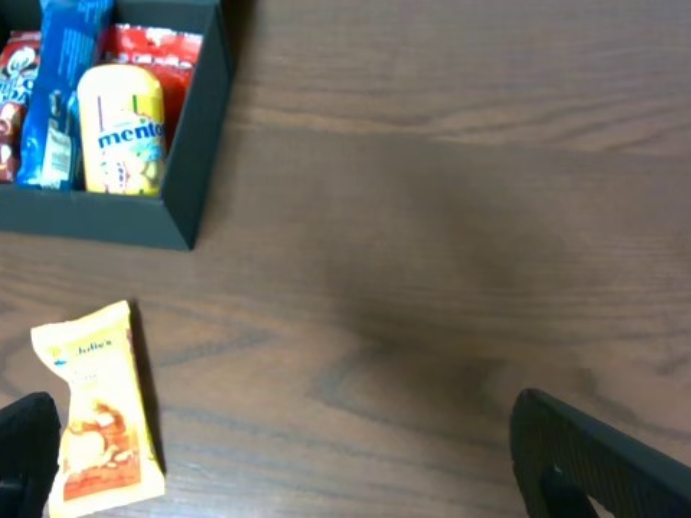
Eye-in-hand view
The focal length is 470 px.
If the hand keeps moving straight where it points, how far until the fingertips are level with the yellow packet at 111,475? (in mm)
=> The yellow packet at 111,475: 127 mm.
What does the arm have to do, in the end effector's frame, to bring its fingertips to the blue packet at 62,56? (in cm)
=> Measured from the fingertips in the gripper frame, the blue packet at 62,56 lies 15.8 cm to the left, 6.4 cm up and 29.2 cm forward.
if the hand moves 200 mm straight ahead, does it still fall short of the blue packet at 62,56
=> yes
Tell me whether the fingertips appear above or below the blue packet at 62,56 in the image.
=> In the image, the fingertips are below the blue packet at 62,56.
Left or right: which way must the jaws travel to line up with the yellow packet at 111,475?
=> That's left.
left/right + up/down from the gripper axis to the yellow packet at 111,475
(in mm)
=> It's 101 mm to the left and 164 mm down.
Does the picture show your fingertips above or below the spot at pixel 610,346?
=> The fingertips appear below the spot at pixel 610,346 in the picture.
